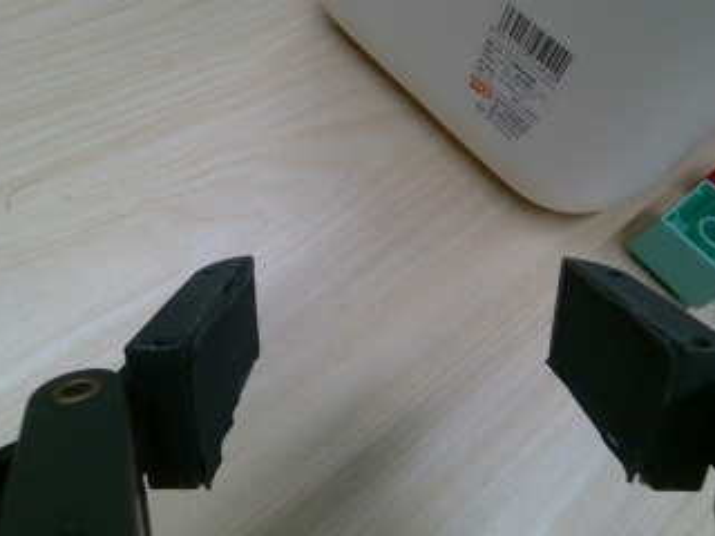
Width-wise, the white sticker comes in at 2.5 centimetres.
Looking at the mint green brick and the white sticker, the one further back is the mint green brick.
